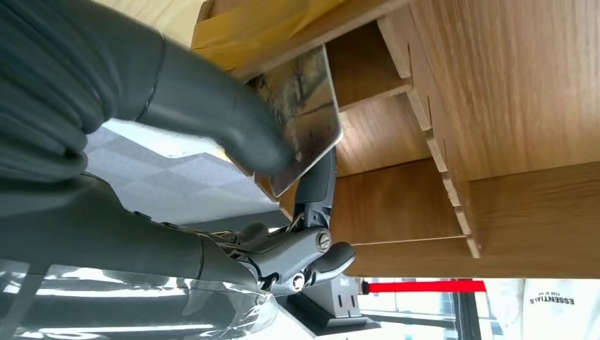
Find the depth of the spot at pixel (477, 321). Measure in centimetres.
289.9 cm

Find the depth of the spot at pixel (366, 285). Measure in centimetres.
159.0 cm

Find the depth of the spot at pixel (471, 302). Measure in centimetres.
297.7 cm

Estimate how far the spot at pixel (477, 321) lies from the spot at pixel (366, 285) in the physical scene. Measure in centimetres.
206.4 cm

